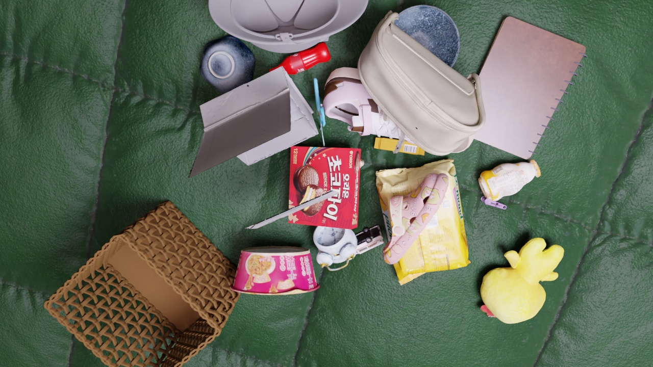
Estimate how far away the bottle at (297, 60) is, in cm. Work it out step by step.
Edge pixels: (271, 70), (327, 47)
Real size ≈ 11.7 cm
Size in the image = √((327 - 271)² + (70 - 47)²) = 61 px
Focal length ≈ 470 px
Depth = focal length × real size / size in the image = 470 × 11.7 / 61 = 90.1 cm
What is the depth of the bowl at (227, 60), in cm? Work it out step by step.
Edge pixels: (227, 35), (227, 91)
Real size ≈ 10.8 cm
Size in the image = 91 - 35 = 56 px
Depth = focal length × real size / size in the image = 470 × 10.8 / 56 = 90.6 cm
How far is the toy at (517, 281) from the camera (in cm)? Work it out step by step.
Edge pixels: (542, 237), (499, 320)
Real size ≈ 18.7 cm
Size in the image = √((542 - 499)² + (320 - 237)²) = 93 px
Depth = focal length × real size / size in the image = 470 × 18.7 / 93 = 94.5 cm
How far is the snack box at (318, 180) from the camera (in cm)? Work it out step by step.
Edge pixels: (325, 147), (325, 226)
Real size ≈ 15.6 cm
Size in the image = 226 - 147 = 79 px
Depth = focal length × real size / size in the image = 470 × 15.6 / 79 = 92.8 cm
